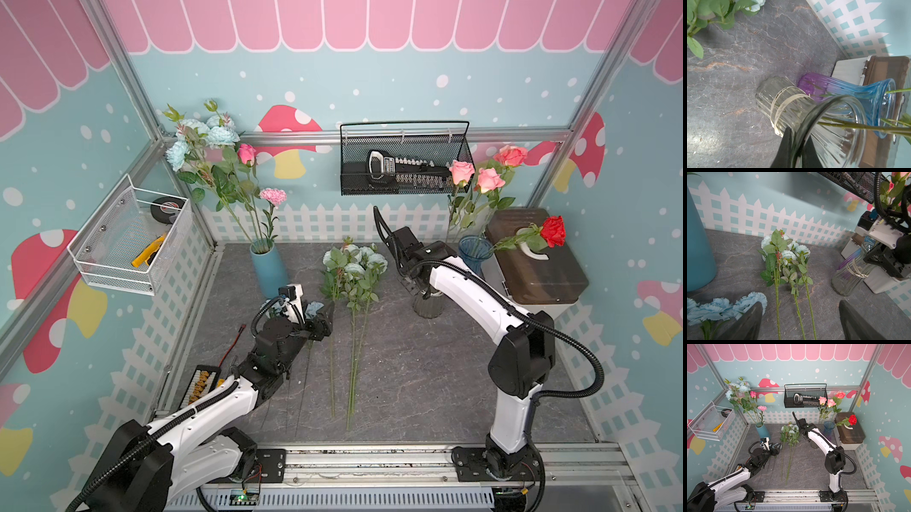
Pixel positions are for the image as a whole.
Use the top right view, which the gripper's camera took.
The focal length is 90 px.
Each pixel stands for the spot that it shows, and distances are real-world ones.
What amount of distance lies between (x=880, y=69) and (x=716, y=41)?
1.480ft

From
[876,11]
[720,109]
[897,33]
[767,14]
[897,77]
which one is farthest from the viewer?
[897,33]

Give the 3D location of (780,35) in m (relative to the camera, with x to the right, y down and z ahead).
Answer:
(-0.056, -0.133, 0.268)

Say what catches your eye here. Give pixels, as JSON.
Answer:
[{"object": "clear glass vase", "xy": [778, 102]}]

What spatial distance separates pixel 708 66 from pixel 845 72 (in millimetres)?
424

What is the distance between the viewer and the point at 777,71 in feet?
0.912

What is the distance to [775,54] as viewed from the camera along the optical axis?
267 millimetres

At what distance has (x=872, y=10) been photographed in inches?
12.16

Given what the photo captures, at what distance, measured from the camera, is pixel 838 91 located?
236 millimetres

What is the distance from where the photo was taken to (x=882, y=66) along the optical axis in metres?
0.312

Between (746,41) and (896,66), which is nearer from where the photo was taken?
(746,41)

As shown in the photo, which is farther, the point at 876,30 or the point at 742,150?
the point at 876,30

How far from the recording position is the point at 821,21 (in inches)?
14.49

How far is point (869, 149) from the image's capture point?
273mm

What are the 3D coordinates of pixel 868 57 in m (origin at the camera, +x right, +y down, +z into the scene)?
(0.242, -0.087, 0.340)

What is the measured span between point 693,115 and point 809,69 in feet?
1.070

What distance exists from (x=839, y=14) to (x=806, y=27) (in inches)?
5.65

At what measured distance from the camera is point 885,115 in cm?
20.5
